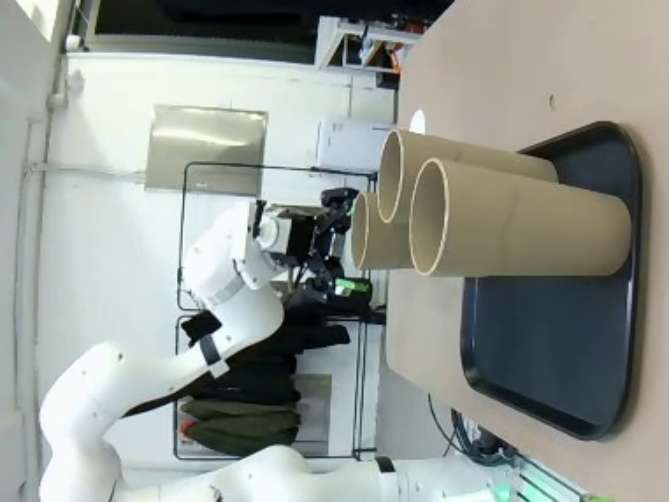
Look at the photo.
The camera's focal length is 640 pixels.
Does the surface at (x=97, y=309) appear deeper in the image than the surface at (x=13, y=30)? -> yes
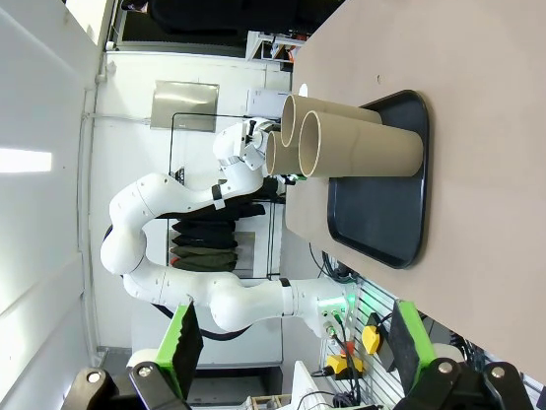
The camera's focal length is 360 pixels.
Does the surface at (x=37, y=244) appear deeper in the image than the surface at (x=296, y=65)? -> yes
